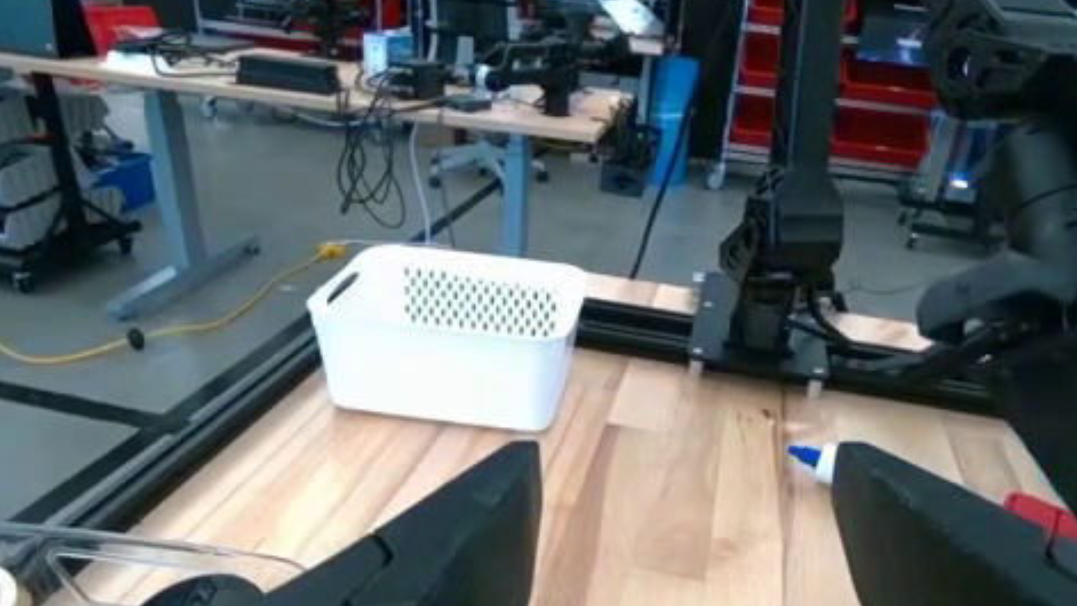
<question>the basket located at (x=424, y=300) how wide</question>
<answer>Looks like 18.6 cm.</answer>
<question>Camera-to-basket located at (x=424, y=300) range?</question>
<answer>About 66.8 cm from the camera.</answer>
